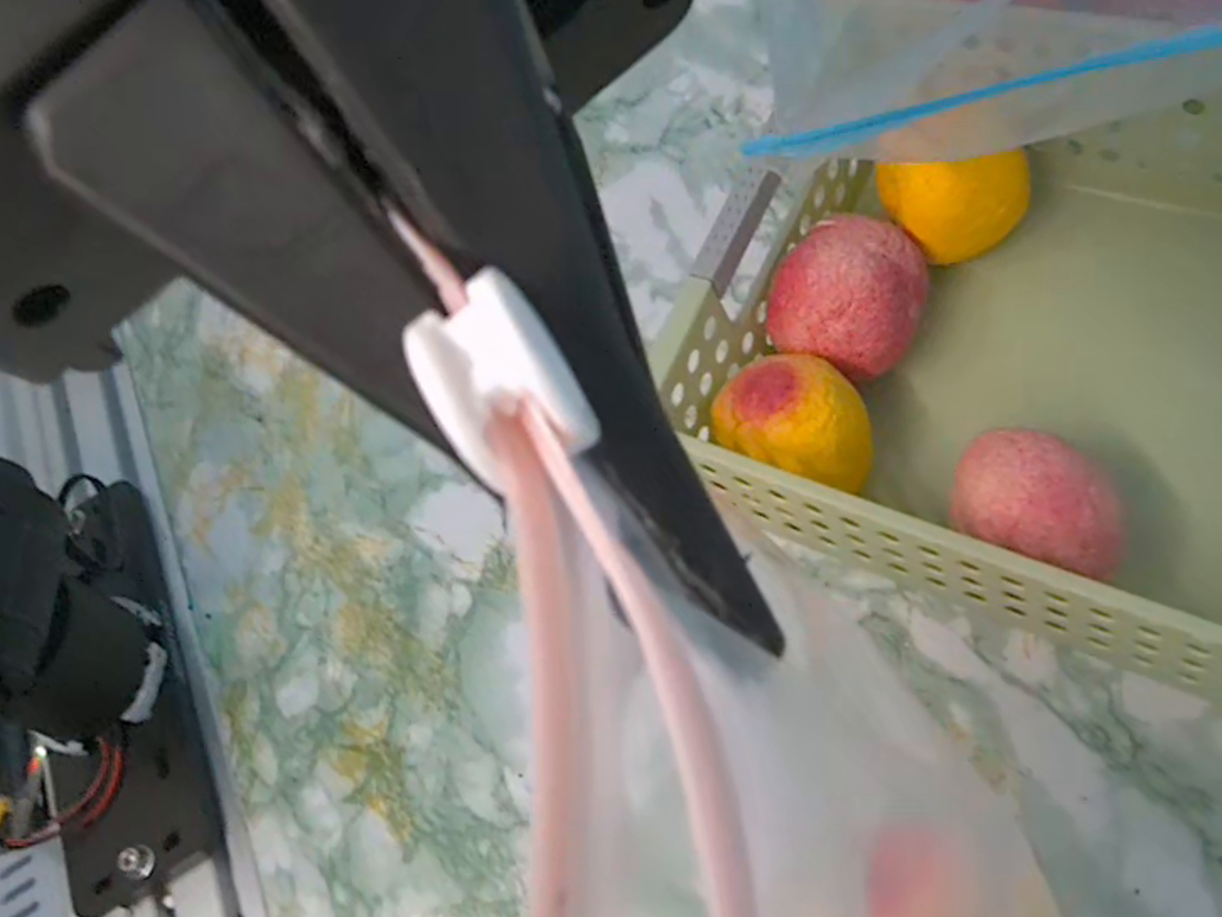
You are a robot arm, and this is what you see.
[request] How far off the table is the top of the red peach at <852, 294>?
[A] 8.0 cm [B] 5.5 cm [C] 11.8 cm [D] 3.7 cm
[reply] [B] 5.5 cm
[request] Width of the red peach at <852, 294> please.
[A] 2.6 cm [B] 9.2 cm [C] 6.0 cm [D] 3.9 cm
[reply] [C] 6.0 cm
